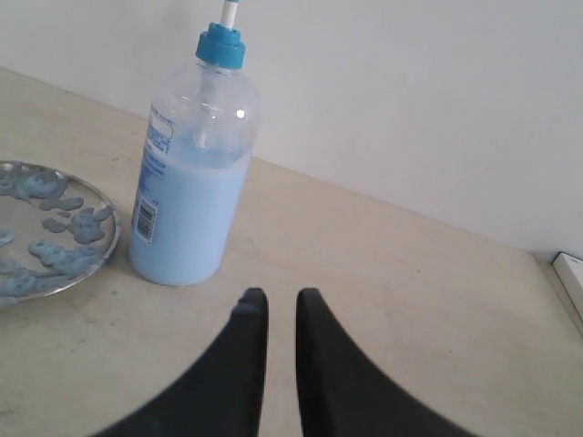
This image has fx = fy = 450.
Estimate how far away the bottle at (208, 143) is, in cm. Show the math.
Physical size ≈ 8.0 cm
Endpoints: (147, 133), (250, 151)
Size in pixels = sqrt((250 - 147)^2 + (151 - 133)^2) = 105 px
Distance from the camera = focal length * physical size / size in pixels = 450 * 8.0 / 105 = 34.3 cm
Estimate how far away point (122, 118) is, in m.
0.653
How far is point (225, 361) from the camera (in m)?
0.079
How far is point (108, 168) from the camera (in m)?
0.529
